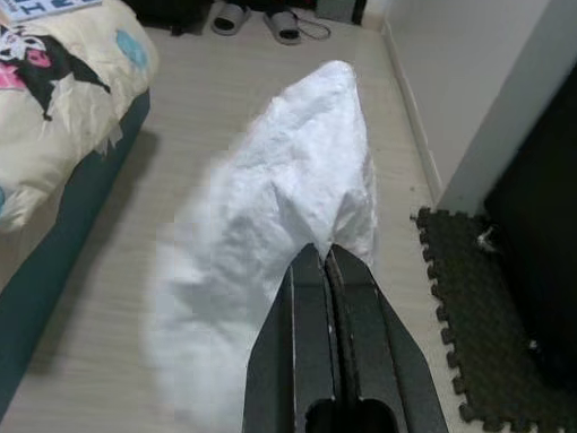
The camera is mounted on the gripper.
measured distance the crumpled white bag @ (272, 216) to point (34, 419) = 88.6cm
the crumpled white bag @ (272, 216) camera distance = 11.5cm
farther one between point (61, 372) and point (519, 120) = point (519, 120)
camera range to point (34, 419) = 80.3cm
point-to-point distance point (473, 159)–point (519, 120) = 14.3cm
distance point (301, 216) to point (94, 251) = 102.8cm
